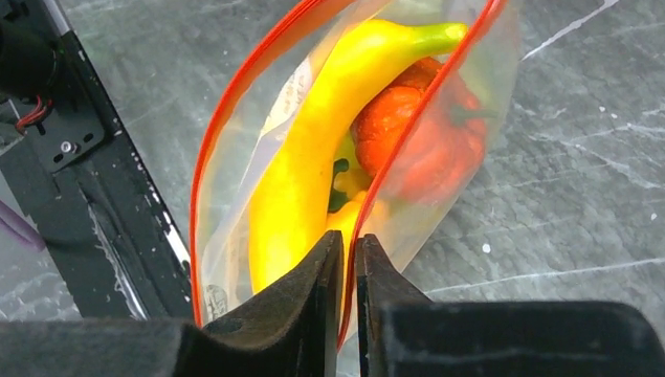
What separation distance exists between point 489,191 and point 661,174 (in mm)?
133

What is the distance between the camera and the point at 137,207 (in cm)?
42.7

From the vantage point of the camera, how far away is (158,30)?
43.3 centimetres

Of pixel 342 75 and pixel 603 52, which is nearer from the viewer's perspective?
pixel 342 75

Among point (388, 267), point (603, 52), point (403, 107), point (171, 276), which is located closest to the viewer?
point (388, 267)

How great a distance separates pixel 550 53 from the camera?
35.8 centimetres

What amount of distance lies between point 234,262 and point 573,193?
285 mm

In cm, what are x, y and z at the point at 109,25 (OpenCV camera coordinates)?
(-21.1, -15.5, 44.5)

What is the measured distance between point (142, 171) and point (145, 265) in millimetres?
85

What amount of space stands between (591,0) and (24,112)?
516 millimetres

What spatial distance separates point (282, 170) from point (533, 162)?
25.2 centimetres

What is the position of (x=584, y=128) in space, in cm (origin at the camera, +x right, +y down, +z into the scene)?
(20.3, -4.8, 34.9)

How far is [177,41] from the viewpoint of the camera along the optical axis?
428mm

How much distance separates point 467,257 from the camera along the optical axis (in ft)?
1.19

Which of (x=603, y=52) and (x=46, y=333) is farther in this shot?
(x=603, y=52)

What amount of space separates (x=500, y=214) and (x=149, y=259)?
30.9cm

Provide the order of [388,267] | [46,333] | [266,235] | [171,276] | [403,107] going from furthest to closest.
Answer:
[171,276] > [403,107] > [266,235] > [388,267] > [46,333]

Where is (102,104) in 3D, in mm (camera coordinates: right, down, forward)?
(-215, -79, 439)

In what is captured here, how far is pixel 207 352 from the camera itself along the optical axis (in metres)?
0.04

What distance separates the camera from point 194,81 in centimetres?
42.3

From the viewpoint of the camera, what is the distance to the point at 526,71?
361 millimetres

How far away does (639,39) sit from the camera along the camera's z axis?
1.126 feet

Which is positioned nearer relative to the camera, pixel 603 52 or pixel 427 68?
pixel 427 68
